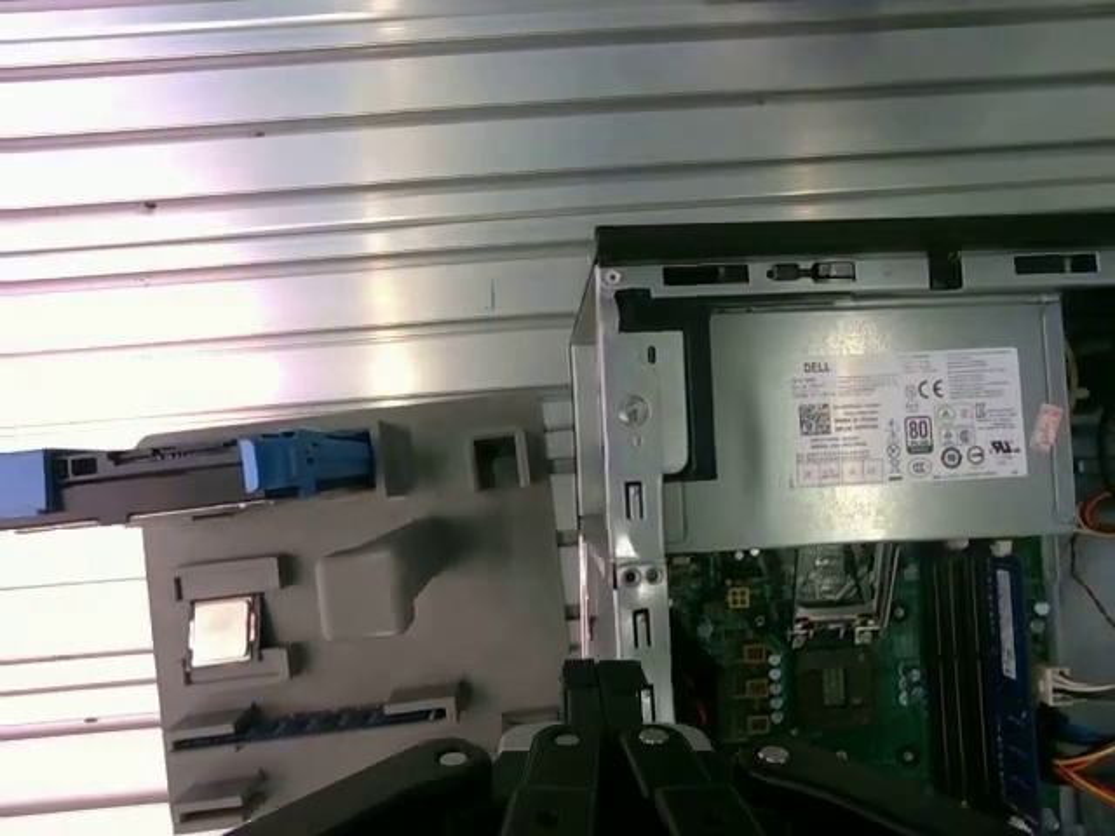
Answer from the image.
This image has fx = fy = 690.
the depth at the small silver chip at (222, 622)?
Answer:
~355 mm
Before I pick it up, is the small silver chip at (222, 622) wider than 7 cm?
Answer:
no
